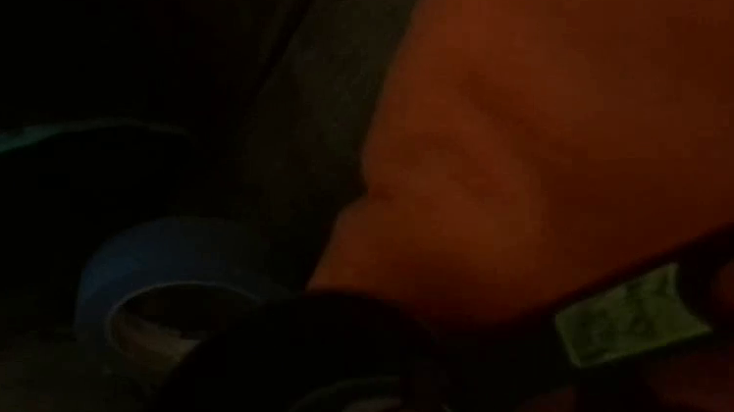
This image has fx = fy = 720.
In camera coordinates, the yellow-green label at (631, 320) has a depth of 14.8 centimeters.
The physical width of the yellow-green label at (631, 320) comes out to 1.4 centimeters.
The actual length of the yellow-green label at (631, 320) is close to 2.5 centimeters.
